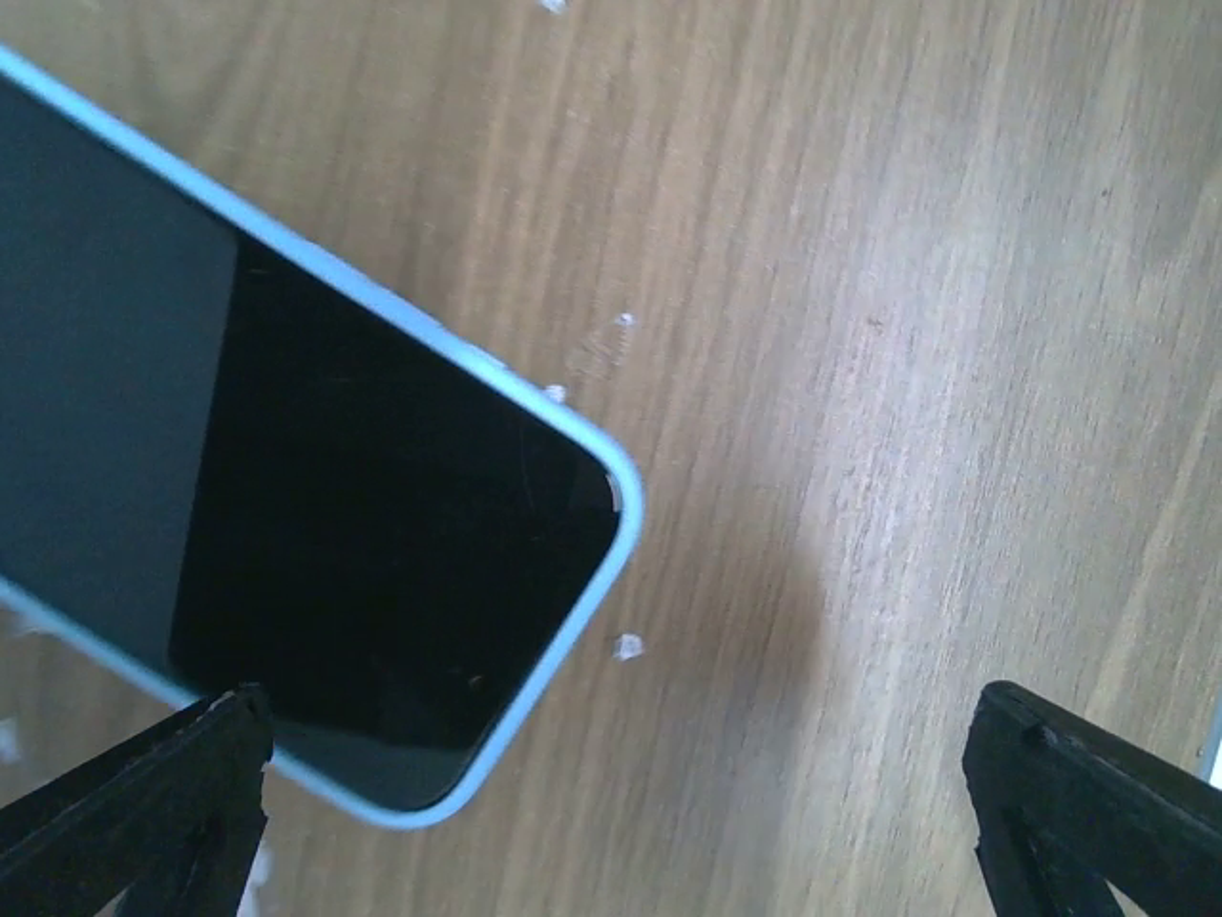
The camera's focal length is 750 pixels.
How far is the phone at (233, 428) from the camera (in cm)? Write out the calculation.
Real size ≈ 7.9 cm
Edges: (92, 654), (339, 262)
Size in pixels = √((339 - 92)² + (654 - 262)²) = 463 px
Distance = focal length × real size / size in pixels = 750 × 7.9 / 463 = 12.8 cm
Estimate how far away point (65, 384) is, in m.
0.12
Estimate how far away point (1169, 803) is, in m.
0.06
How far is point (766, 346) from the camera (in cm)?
12.6
